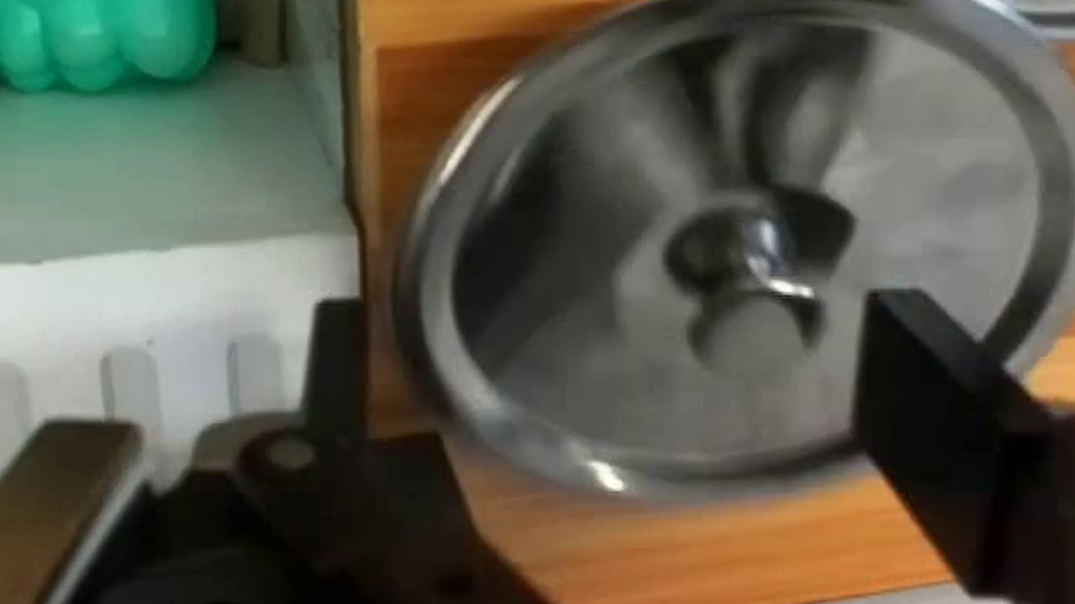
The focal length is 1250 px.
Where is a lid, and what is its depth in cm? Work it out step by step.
Location: (806, 137)
Opposite edges: (431, 402), (1061, 68)
Span in pixels = sqrt((1061 - 431)^2 + (402 - 68)^2) = 713 px
Physical span: about 10.1 cm
Depth = focal length * physical span / span in pixels = 1250 * 10.1 / 713 = 17.7 cm
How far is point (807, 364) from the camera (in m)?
0.19
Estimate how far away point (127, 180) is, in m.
0.20
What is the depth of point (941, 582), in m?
0.23
